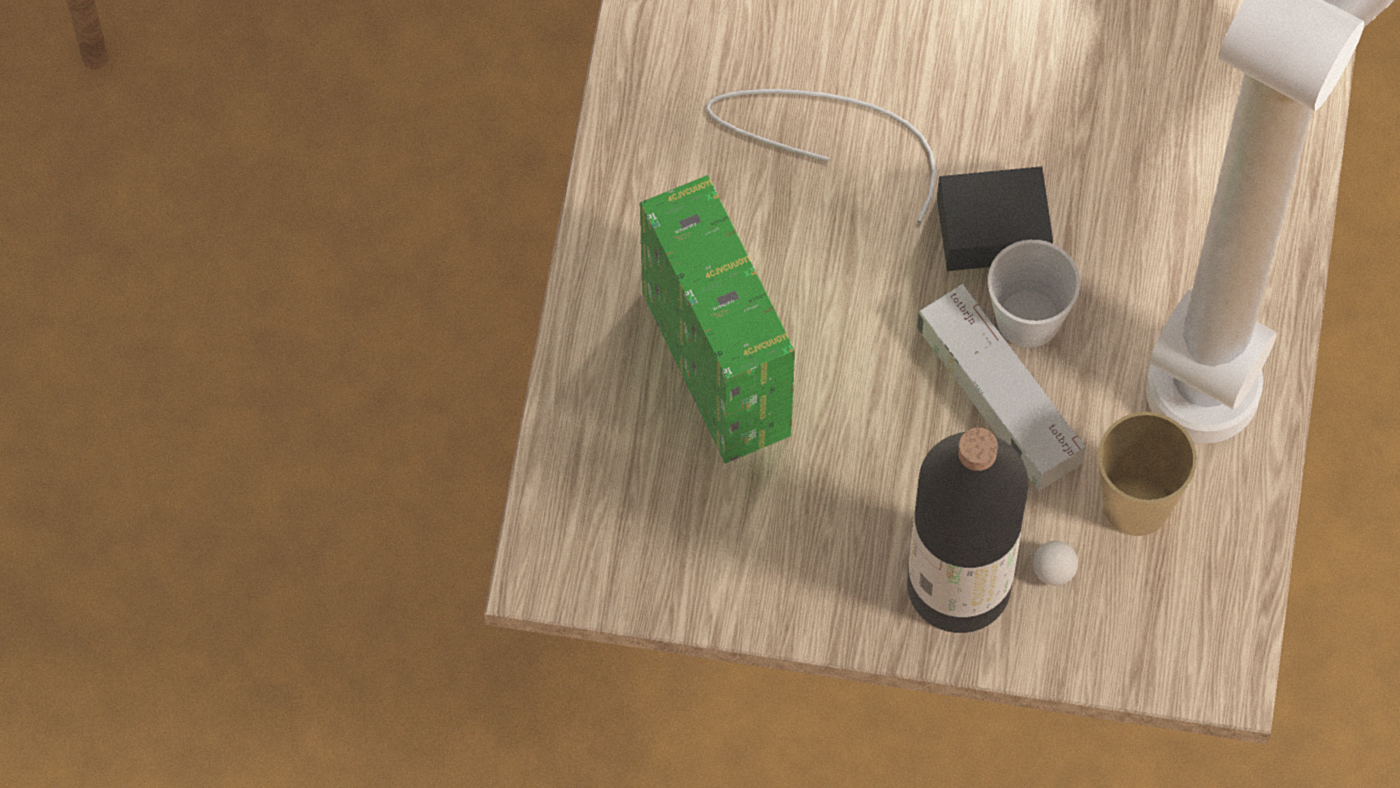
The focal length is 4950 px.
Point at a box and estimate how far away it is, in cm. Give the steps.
Location: (1000, 386)
Edges: (936, 301), (1065, 474)
Span in the image = sqrt((1065 - 936)**2 + (474 - 301)**2) = 216 px
Physical span ~ 18.7 cm
Distance = focal length * physical span / span in the image = 4950 * 18.7 / 216 = 428.5 cm
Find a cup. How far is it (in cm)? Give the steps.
Location: (1144, 470)
Edges: (1147, 412), (1147, 534)
Span in the image = 534 - 412 = 122 px
Physical span ~ 10.7 cm
Distance = focal length * physical span / span in the image = 4950 * 10.7 / 122 = 434.1 cm
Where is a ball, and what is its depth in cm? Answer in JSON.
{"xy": [1055, 563], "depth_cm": 412.8}
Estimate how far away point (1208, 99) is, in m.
4.333
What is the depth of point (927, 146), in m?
4.312
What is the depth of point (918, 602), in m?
4.127
